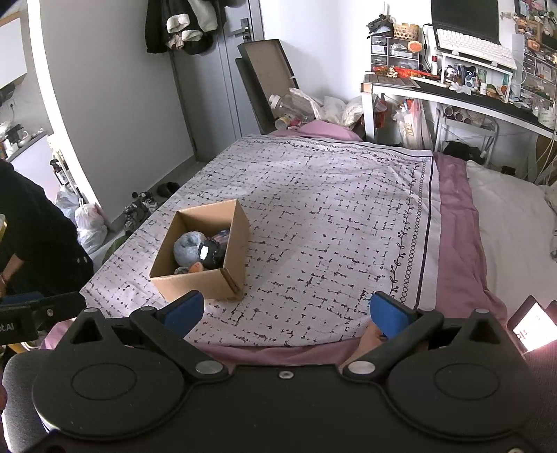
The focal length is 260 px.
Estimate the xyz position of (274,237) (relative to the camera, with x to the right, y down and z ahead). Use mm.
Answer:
(-25, 16, 564)

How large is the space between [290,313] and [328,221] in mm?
239

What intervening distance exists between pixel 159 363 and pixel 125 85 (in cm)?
175.6

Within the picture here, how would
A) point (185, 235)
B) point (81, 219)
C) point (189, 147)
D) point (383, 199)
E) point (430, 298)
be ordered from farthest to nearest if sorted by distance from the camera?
1. point (189, 147)
2. point (81, 219)
3. point (383, 199)
4. point (185, 235)
5. point (430, 298)

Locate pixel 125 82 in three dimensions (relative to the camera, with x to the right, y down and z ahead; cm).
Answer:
(-99.1, -90.8, 118.3)

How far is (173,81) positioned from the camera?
153.7 centimetres

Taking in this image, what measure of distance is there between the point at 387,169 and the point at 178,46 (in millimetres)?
1416

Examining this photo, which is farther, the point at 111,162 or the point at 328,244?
the point at 111,162

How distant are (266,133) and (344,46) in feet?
2.00

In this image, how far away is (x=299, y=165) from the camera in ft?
2.61

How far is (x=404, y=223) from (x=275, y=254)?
296mm

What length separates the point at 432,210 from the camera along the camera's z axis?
0.57 metres

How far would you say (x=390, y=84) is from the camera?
750 millimetres

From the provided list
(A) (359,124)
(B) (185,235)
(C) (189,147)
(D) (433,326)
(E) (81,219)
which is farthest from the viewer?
(C) (189,147)

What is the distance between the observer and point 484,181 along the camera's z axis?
0.63 metres

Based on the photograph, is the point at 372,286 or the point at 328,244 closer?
the point at 372,286

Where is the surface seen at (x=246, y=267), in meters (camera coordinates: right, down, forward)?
(-0.078, 0.074, 0.514)

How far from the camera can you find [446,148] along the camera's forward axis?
3.536 ft

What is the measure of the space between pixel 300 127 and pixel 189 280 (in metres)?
0.83

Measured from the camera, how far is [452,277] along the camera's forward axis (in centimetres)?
40.8

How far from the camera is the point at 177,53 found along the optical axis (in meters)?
1.39

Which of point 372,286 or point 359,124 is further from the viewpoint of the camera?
point 359,124

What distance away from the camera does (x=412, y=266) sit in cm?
46.5
